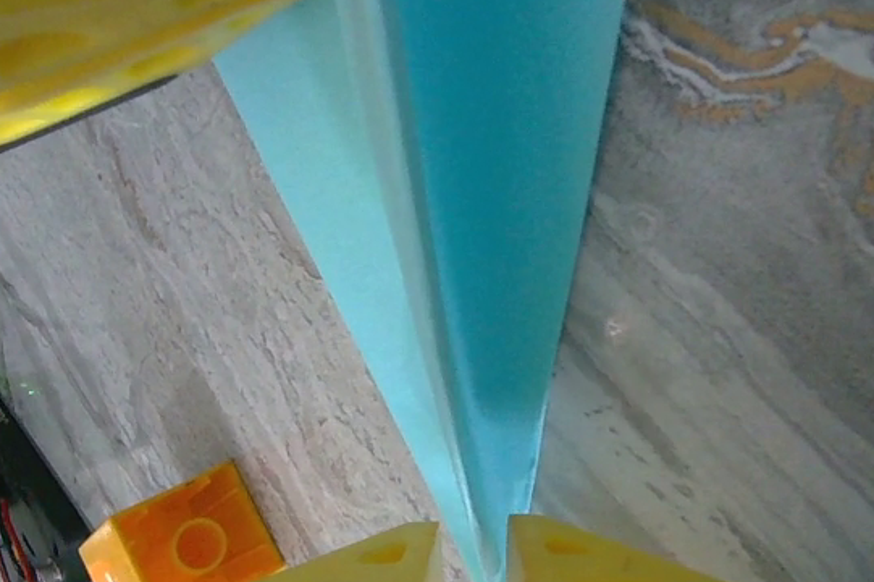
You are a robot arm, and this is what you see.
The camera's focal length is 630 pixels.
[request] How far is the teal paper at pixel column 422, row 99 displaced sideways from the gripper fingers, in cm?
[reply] left by 0.7
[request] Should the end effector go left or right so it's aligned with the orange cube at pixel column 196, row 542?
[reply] left
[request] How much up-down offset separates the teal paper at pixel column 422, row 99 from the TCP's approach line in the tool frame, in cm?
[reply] up by 6.2
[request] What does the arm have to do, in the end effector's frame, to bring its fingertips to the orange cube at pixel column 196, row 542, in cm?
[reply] left by 6.7, then down by 4.5, then forward by 4.5
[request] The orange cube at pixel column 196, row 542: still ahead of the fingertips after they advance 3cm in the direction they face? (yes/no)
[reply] yes
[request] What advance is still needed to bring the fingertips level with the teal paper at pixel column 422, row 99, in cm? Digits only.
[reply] 1.5
